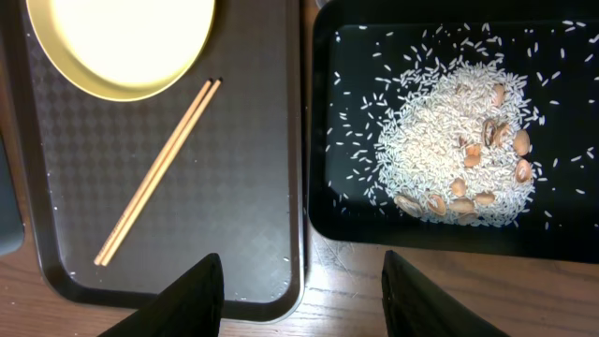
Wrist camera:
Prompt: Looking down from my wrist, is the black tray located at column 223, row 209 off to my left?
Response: yes

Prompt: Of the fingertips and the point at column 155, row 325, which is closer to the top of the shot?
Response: the fingertips

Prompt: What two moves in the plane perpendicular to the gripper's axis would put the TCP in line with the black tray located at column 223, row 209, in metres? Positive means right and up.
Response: (-0.074, -0.092)

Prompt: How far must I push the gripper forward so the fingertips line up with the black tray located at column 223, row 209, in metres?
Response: 0.185

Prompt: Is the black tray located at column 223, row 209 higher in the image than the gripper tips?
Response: yes

